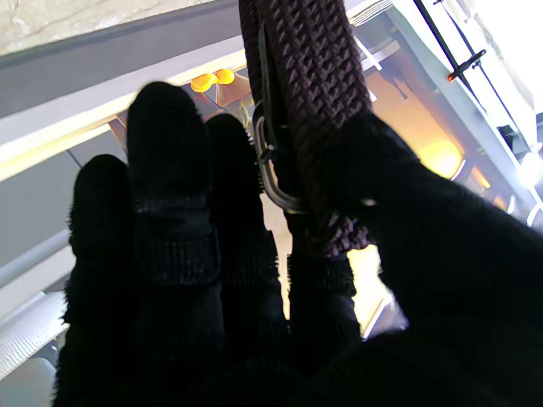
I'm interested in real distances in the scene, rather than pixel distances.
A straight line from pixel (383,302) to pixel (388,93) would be 54 cm long.
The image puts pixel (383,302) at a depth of 58 cm.
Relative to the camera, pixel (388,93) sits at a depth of 84 cm.
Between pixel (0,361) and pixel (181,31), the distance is 55 cm.
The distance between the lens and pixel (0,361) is 27 cm.
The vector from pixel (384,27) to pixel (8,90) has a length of 98 cm.
